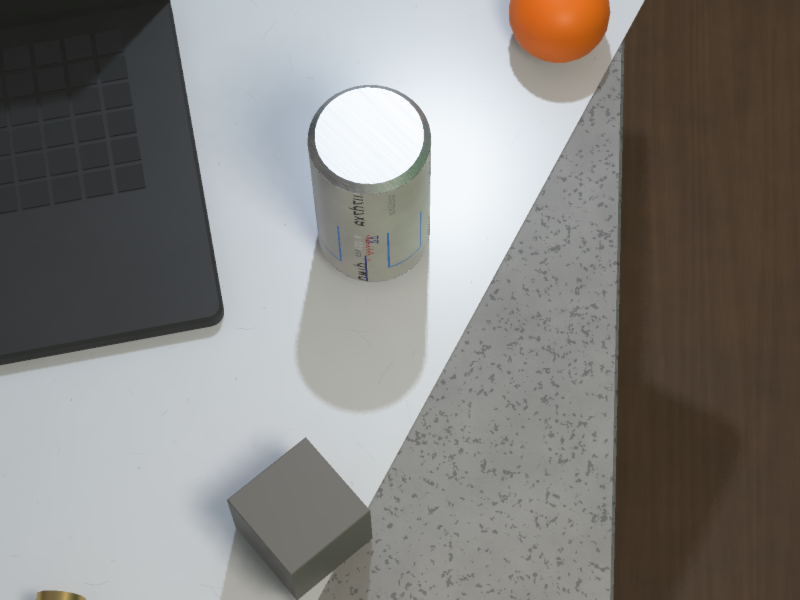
Depth to the can located at <371, 181>, please.
A: 167.7 cm
B: 54.8 cm
C: 293.5 cm
D: 95.8 cm
D

Which sits in front relative to the camera, pixel <756, 289> or the block located at <301, 518>?
A: pixel <756, 289>
B: the block located at <301, 518>
B

If I'm looking through this camera, how far away is pixel <692, 38>?
A: 186.5 cm
B: 132.2 cm
A

Please compare pixel <77, 132> and pixel <642, 358> and say which is nearer to the camera.
A: pixel <77, 132>
B: pixel <642, 358>
A

